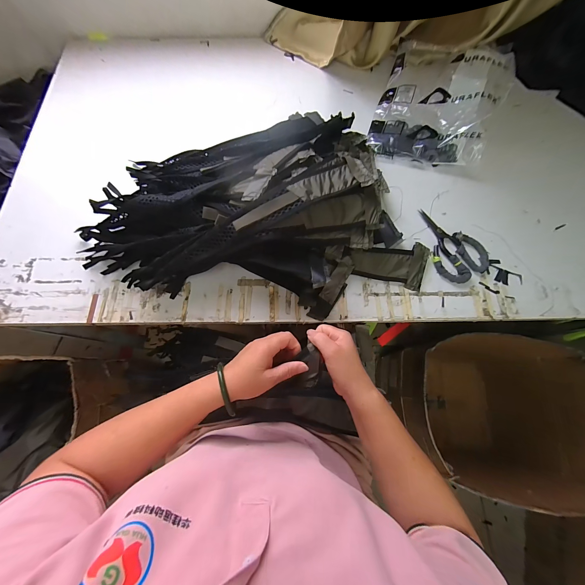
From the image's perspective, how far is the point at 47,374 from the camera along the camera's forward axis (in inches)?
38.03

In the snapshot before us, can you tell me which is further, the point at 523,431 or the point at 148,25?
the point at 523,431

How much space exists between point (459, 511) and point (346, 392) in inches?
7.25

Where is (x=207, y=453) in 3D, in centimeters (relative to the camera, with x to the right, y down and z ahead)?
(-10.2, 19.3, 30.7)

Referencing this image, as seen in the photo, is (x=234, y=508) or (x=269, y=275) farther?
(x=269, y=275)

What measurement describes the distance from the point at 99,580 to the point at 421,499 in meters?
0.322

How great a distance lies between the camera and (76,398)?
67.5 centimetres

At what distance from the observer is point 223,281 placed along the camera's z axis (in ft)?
1.771

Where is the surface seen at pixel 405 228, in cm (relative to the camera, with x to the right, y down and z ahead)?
(25.5, -14.5, 57.3)

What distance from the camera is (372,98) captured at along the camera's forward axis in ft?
2.286

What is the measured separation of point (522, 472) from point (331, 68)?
1345 millimetres

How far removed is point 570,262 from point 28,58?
161.8 centimetres

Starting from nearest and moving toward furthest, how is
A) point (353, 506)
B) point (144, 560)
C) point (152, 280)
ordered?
point (144, 560)
point (353, 506)
point (152, 280)

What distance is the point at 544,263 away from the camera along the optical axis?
54.1 cm

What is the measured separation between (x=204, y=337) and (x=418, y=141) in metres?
0.679

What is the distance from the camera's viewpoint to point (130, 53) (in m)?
0.764

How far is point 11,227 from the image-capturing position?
57.5 centimetres

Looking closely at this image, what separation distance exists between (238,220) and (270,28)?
0.696 metres

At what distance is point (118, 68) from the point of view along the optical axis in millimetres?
739

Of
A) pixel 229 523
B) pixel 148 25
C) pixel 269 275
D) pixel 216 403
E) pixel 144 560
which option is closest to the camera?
pixel 144 560

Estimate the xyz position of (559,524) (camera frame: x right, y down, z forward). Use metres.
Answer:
(0.896, 0.780, 0.858)

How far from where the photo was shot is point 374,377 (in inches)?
45.33
